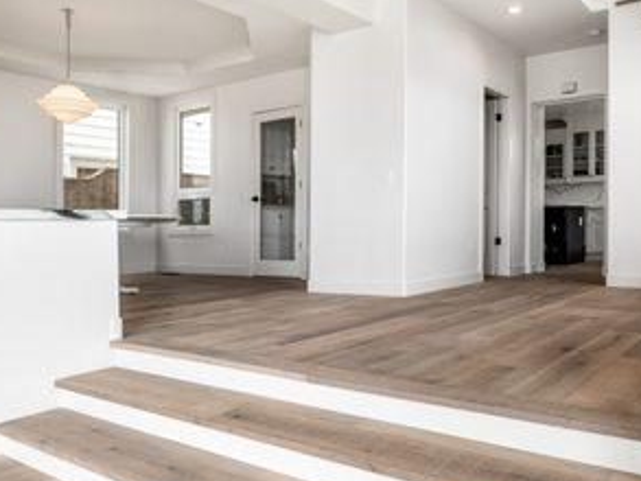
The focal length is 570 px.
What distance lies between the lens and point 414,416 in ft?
6.81

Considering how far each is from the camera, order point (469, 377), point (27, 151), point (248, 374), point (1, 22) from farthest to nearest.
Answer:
point (27, 151) → point (1, 22) → point (248, 374) → point (469, 377)

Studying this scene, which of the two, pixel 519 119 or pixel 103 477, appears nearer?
pixel 103 477

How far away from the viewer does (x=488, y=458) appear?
5.85 feet

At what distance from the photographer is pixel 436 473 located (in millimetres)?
1707

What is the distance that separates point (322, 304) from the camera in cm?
456

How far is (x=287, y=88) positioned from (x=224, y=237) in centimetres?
226

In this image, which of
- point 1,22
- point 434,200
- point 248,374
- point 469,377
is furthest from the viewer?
point 1,22

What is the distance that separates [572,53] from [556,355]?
511 centimetres

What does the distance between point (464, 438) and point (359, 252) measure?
3314mm

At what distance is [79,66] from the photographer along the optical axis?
25.3 ft

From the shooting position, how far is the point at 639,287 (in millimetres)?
5075

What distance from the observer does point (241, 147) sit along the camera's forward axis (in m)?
7.91

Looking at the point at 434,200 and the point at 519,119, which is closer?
the point at 434,200

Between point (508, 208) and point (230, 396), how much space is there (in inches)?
192

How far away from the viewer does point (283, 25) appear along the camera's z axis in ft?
18.3

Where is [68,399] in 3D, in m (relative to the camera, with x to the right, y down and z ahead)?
(-1.16, 0.75, 3.02)

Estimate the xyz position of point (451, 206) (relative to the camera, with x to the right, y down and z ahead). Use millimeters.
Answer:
(1318, -339, 5494)

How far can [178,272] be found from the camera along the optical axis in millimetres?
8842

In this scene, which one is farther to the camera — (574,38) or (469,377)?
(574,38)

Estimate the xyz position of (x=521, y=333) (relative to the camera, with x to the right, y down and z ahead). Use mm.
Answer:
(1135, 518, 3081)

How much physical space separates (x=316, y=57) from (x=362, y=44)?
21.8 inches

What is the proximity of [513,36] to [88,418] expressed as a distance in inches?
216
